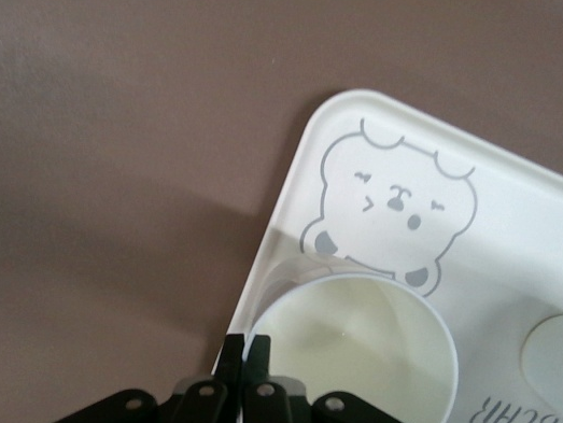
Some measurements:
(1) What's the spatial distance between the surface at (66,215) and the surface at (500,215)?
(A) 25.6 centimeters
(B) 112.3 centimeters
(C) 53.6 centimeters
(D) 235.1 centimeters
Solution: A
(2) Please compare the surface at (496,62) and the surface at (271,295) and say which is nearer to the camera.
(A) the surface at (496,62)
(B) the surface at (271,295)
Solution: B
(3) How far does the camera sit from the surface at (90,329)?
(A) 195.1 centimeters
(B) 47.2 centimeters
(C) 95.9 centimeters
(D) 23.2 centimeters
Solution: D
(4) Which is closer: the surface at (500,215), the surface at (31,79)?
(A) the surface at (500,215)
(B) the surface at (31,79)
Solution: B
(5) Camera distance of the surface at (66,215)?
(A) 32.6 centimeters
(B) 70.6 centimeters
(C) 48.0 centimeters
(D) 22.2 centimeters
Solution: D
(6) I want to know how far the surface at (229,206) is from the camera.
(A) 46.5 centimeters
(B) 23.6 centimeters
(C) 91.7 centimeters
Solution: B
